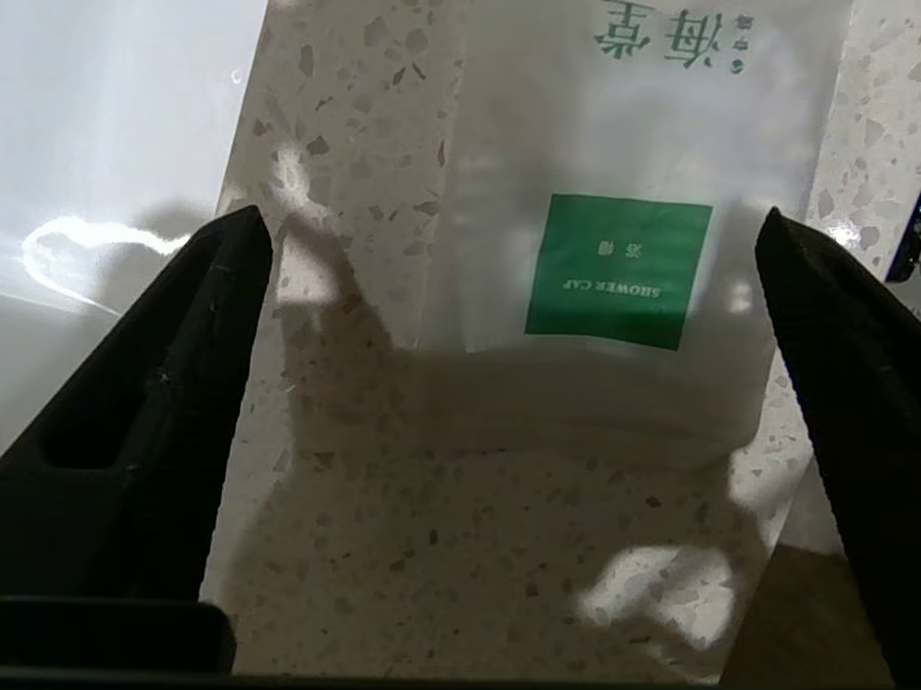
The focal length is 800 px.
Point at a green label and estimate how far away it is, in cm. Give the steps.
Location: (621, 251)
Endpoints: (537, 260), (693, 278)
Size in pixels = sqrt((693 - 537)^2 + (278 - 260)^2) = 157 px
Real size: about 2.8 cm
Distance from the camera = focal length * real size / size in pixels = 800 * 2.8 / 157 = 14.3 cm
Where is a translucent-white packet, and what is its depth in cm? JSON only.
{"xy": [636, 138], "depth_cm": 12.8}
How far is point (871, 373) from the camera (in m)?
0.096
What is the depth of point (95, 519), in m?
0.071
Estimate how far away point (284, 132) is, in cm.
14.0
